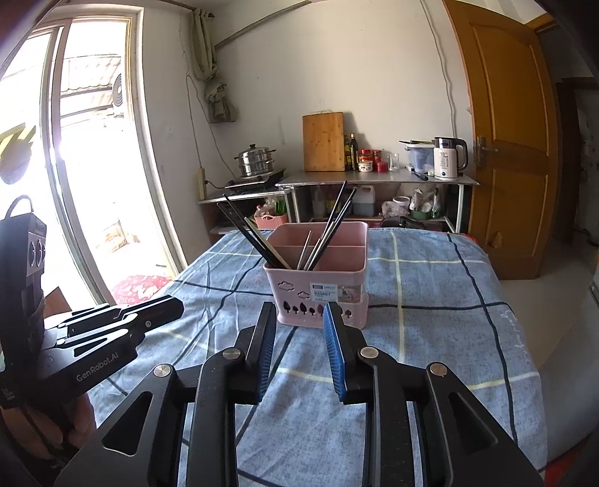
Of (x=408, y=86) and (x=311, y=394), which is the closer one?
(x=311, y=394)

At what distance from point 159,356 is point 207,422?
377mm

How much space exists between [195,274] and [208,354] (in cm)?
28.4

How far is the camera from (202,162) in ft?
5.081

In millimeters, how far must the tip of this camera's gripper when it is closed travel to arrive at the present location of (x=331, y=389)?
188

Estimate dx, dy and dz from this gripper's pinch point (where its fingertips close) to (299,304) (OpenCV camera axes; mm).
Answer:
(1, 45, 220)

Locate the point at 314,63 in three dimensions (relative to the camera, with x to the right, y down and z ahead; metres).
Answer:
(0.120, -1.396, 1.287)

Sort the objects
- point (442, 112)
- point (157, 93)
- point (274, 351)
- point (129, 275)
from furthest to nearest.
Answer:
point (129, 275)
point (442, 112)
point (157, 93)
point (274, 351)

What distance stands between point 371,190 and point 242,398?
1597mm

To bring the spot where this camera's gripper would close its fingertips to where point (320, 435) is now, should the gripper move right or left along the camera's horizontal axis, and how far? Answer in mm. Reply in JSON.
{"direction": "right", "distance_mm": 24}

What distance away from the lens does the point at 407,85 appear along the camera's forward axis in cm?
116.0

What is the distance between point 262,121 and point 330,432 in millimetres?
1924

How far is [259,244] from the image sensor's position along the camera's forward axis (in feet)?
1.138

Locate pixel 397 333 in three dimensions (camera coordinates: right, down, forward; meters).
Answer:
(0.148, 0.123, 0.309)

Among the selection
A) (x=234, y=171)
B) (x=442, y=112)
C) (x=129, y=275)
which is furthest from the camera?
(x=129, y=275)

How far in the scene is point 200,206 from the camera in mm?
1594

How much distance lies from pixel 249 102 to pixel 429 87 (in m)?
1.394

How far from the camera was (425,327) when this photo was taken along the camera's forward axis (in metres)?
0.303

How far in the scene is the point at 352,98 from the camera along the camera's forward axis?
1350 millimetres

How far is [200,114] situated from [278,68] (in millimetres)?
704

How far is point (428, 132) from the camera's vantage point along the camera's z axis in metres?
1.269

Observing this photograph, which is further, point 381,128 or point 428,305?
point 381,128

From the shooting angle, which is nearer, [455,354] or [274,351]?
[455,354]

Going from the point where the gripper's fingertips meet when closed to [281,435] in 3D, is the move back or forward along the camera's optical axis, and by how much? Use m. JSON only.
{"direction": "forward", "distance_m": 0.073}

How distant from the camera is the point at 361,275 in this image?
0.962 feet

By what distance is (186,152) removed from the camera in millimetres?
1397

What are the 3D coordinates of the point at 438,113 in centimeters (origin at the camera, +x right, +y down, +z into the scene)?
(98.3, -96.6, 117.6)
